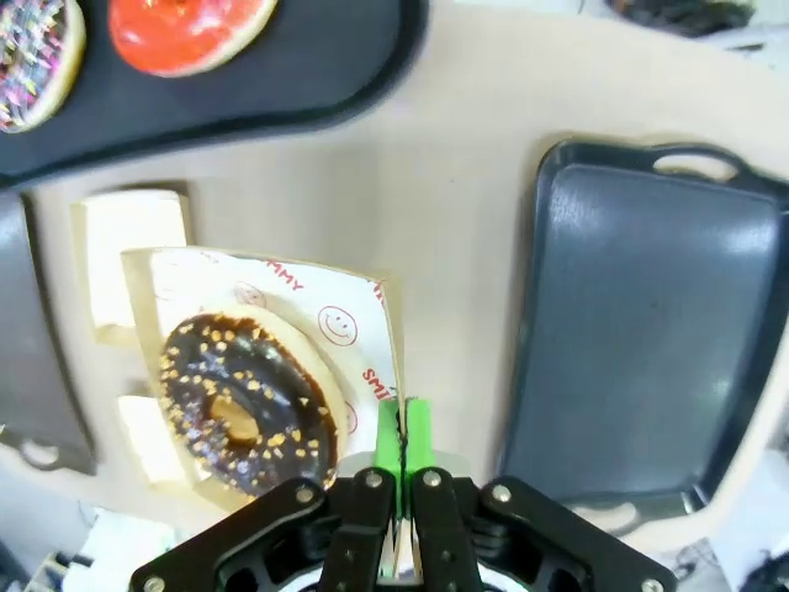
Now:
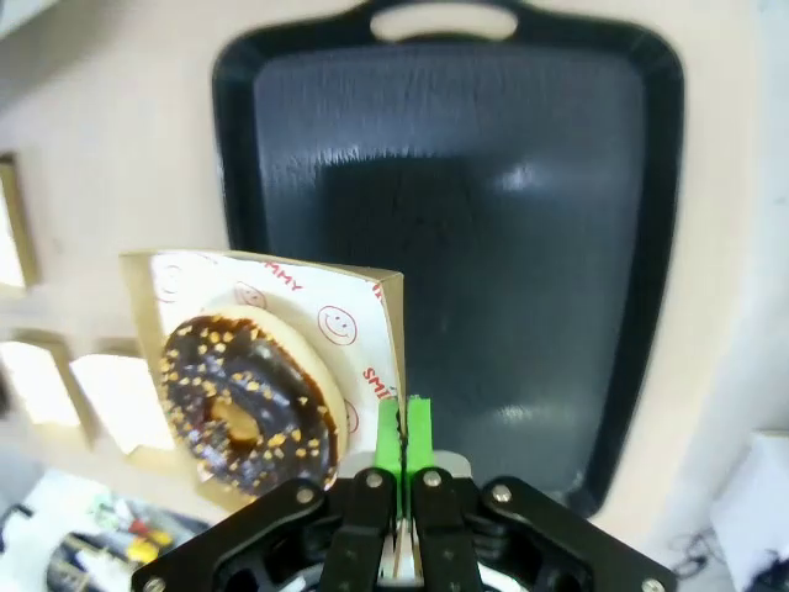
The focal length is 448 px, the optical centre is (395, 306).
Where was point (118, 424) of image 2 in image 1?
hidden
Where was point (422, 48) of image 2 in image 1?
[674, 174]
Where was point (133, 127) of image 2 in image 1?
[401, 185]
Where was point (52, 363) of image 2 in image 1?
hidden
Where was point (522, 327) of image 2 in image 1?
[692, 372]
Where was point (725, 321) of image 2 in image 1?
out of view
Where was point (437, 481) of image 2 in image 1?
on the gripper
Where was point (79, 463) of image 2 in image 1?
[195, 515]
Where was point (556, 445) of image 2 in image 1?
[690, 455]
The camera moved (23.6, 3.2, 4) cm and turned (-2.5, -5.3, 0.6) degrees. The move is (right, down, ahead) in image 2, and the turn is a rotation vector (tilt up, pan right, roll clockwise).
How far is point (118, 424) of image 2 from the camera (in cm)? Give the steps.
Same point in image 1: hidden, so can't triangulate
Estimated depth ≈ 40.3 cm
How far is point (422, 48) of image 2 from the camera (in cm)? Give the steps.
Same point in image 1: (674, 174)
Lens distortion: too large to triangulate
Estimated depth ≈ 23.7 cm
